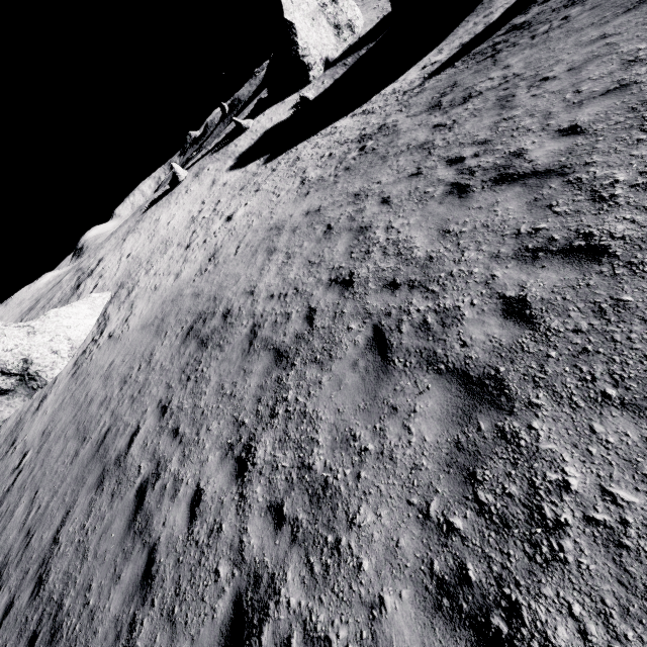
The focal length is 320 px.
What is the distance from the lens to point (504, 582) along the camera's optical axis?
2.57 m

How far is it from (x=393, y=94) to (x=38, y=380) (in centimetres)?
2571

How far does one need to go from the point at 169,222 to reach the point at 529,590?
2962 cm

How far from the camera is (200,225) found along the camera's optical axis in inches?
867

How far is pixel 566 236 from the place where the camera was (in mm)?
4270

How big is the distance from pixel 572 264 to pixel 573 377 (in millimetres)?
1583

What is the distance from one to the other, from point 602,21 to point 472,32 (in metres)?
14.0

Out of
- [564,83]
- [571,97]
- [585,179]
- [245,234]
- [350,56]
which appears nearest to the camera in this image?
[585,179]

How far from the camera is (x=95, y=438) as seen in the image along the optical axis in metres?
10.0

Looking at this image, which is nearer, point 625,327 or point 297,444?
point 625,327

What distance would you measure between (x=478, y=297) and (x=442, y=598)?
3.47 m

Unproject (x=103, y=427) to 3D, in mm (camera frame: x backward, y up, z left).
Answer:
(-10164, -3256, 6908)

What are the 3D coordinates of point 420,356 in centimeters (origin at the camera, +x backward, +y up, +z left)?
(-456, -46, -136)

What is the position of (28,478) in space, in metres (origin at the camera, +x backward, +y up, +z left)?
(-11.11, -5.33, 10.12)

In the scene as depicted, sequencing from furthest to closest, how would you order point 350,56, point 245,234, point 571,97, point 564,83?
1. point 350,56
2. point 245,234
3. point 564,83
4. point 571,97

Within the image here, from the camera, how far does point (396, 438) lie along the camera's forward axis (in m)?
3.99

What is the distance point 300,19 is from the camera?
112 feet

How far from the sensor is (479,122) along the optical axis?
8.53 metres

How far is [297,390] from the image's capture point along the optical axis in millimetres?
5773

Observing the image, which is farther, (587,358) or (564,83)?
(564,83)

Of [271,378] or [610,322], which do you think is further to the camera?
[271,378]

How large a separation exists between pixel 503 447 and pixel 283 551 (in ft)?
9.41

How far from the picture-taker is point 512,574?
8.45 ft
